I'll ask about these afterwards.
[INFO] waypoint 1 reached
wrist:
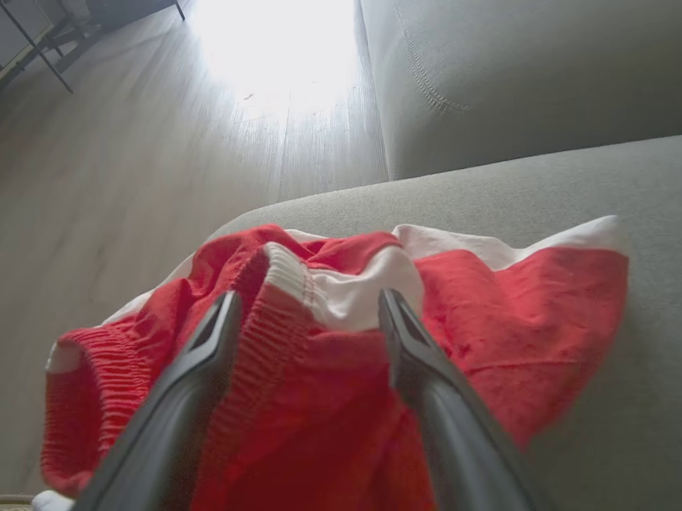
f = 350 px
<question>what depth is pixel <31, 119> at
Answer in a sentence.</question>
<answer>I'd estimate 1398 millimetres.</answer>
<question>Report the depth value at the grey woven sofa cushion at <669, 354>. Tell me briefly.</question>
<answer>About 176 millimetres.</answer>
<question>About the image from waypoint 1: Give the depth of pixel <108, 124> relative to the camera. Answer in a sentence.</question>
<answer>It's roughly 1214 millimetres from the lens.</answer>
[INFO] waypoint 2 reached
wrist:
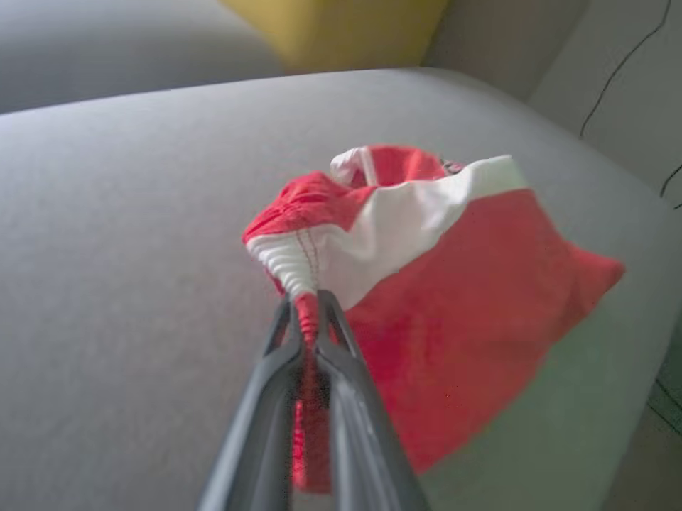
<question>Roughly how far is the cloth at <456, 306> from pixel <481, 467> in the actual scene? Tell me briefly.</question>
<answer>About 90 millimetres.</answer>
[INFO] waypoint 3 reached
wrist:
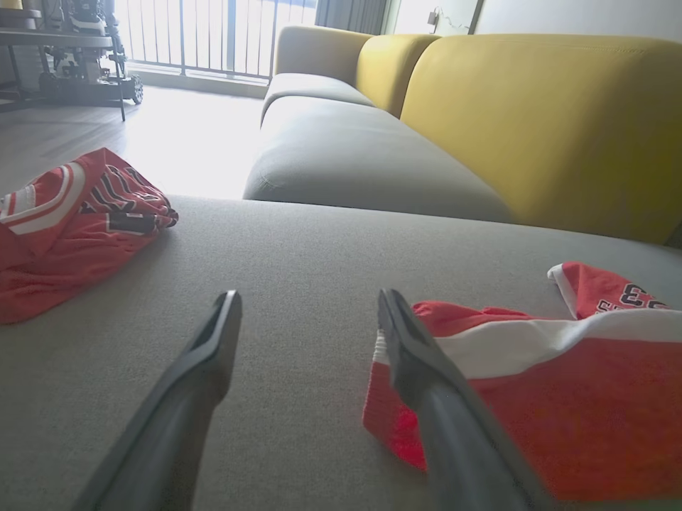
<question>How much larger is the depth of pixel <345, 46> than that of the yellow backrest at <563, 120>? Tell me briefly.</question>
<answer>Around 1550 millimetres, I think.</answer>
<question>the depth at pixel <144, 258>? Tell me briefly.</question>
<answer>Roughly 312 millimetres.</answer>
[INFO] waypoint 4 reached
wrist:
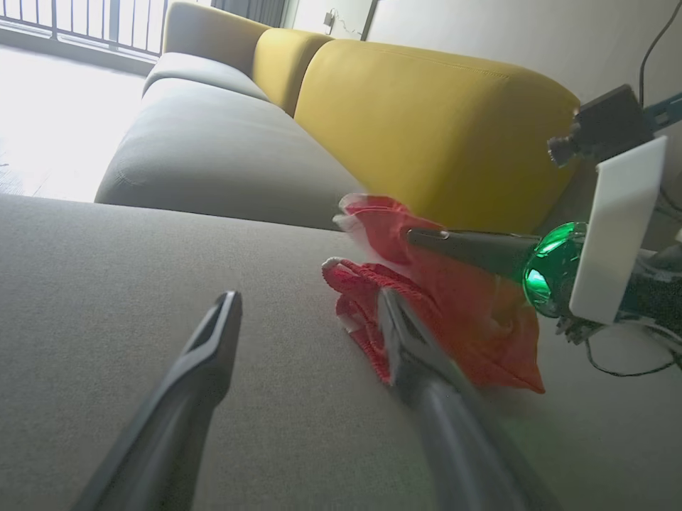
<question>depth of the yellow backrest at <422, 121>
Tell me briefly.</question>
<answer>About 726 millimetres from the camera.</answer>
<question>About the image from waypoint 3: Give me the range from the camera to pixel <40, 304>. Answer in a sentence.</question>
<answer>I'd estimate 241 millimetres.</answer>
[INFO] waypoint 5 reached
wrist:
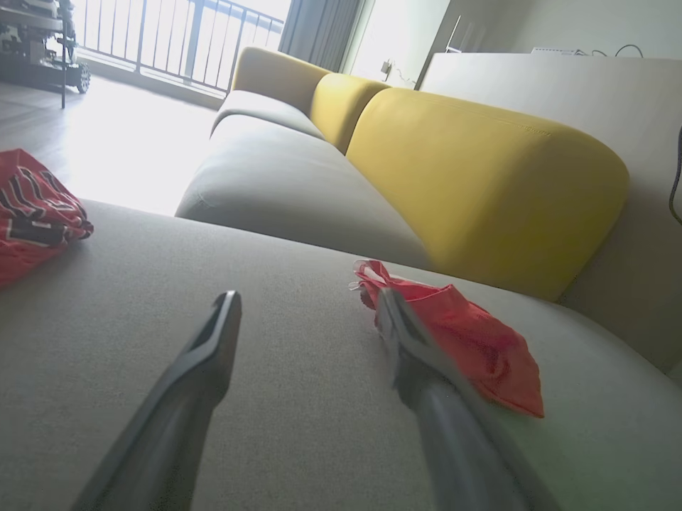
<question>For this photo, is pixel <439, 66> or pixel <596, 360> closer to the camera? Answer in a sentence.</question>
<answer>Pixel <596, 360> is closest.</answer>
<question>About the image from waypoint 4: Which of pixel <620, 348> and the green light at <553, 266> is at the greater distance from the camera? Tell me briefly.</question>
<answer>Probably pixel <620, 348>.</answer>
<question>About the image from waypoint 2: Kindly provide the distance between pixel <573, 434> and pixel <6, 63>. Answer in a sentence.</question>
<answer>I'd say 646 millimetres.</answer>
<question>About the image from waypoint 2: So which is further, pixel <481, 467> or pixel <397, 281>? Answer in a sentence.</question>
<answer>Pixel <481, 467> sits farther back.</answer>
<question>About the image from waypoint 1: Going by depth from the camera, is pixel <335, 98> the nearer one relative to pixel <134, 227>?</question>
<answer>No.</answer>
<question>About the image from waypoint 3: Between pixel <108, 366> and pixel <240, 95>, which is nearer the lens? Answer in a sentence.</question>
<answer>Pixel <108, 366> is in front.</answer>
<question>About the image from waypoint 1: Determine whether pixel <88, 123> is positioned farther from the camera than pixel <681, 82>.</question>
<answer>Yes.</answer>
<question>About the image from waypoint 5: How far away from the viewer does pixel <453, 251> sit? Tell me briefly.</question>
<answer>Roughly 784 millimetres.</answer>
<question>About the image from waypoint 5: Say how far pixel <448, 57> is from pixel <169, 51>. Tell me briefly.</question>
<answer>Approximately 2656 millimetres.</answer>
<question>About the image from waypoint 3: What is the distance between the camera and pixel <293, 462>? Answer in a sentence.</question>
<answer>The camera is 197 millimetres from pixel <293, 462>.</answer>
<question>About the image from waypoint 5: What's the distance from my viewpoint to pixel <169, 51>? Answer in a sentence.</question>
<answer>It's roughly 2927 millimetres from the lens.</answer>
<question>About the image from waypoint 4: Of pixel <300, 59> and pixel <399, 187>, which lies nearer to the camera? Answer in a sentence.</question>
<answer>That would be pixel <399, 187>.</answer>
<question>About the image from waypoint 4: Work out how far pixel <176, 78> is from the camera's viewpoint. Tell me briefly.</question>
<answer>Looks like 1288 millimetres.</answer>
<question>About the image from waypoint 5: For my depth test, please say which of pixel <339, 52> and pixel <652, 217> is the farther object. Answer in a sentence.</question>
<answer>It would be pixel <339, 52>.</answer>
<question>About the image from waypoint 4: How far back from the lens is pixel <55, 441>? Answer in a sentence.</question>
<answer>Pixel <55, 441> sits about 162 millimetres away.</answer>
